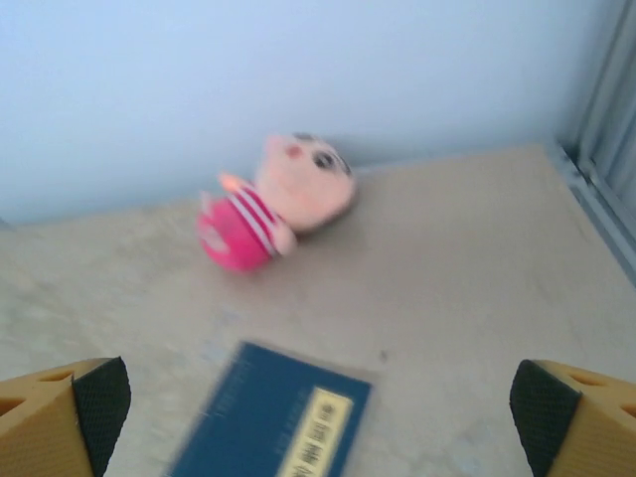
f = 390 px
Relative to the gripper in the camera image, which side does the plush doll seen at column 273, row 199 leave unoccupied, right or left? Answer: right
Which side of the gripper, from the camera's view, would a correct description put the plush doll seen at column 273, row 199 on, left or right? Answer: left
